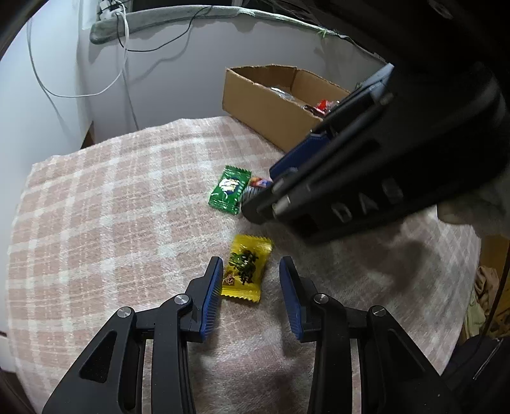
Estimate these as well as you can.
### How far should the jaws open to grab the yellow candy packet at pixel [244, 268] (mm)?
roughly 25 mm

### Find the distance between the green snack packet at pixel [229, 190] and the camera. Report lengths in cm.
roughly 16.0 cm

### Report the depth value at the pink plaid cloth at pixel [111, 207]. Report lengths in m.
roughly 0.136 m

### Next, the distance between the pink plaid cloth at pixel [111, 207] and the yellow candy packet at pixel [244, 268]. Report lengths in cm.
roughly 12.2 cm

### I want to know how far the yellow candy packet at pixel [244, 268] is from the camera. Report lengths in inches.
roughly 4.8 in

